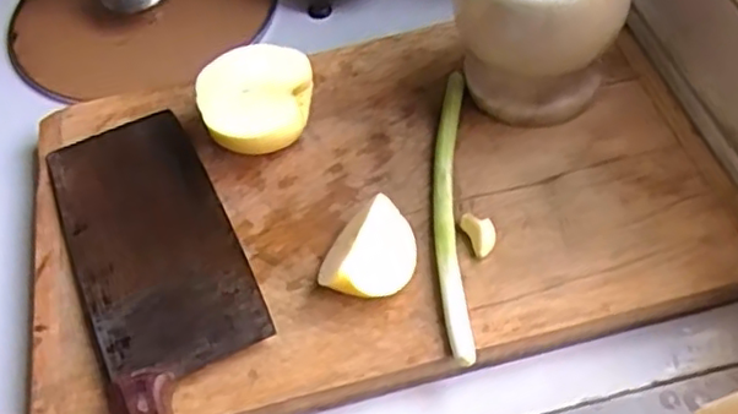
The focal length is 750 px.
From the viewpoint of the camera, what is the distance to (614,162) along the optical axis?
20.45 inches

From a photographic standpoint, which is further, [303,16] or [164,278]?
[303,16]

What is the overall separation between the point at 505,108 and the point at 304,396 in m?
0.253

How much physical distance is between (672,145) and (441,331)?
0.218 metres

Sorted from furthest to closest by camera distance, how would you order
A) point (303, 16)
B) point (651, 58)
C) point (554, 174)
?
point (303, 16), point (651, 58), point (554, 174)

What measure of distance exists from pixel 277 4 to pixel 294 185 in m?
0.245

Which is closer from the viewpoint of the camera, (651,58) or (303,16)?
(651,58)

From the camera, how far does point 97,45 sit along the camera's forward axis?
668mm

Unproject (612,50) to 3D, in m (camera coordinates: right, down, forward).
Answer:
(0.188, -0.121, 0.584)

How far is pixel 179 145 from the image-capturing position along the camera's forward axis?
56.0 cm

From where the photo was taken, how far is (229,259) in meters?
0.491

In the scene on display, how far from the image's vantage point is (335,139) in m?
0.556

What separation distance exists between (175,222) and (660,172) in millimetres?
328

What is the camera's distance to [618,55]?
22.97 inches

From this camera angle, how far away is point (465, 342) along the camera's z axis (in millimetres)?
440

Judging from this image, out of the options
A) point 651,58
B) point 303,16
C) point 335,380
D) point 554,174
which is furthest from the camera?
point 303,16

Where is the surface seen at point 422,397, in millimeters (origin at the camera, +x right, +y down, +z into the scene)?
(33, 118, 467)

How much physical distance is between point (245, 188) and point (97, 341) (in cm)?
14.5

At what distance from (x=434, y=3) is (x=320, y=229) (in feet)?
0.957

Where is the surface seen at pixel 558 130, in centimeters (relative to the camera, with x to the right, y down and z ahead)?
(13.6, -5.5, 54.2)

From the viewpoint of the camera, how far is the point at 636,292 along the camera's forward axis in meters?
0.457

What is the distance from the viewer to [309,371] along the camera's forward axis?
0.444 meters

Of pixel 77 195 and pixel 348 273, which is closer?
pixel 348 273
